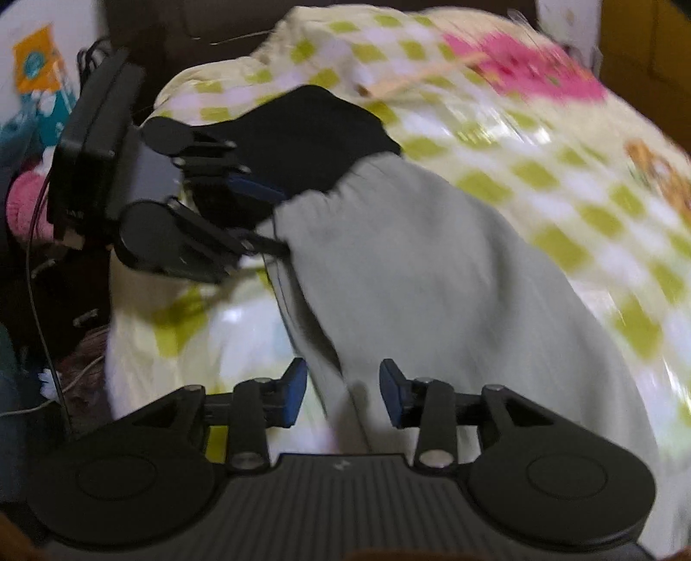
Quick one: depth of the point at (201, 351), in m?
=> 0.211 metres
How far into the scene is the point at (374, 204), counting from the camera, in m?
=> 0.287 metres
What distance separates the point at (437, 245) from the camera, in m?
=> 0.246 metres
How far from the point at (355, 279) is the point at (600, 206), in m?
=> 0.328 metres
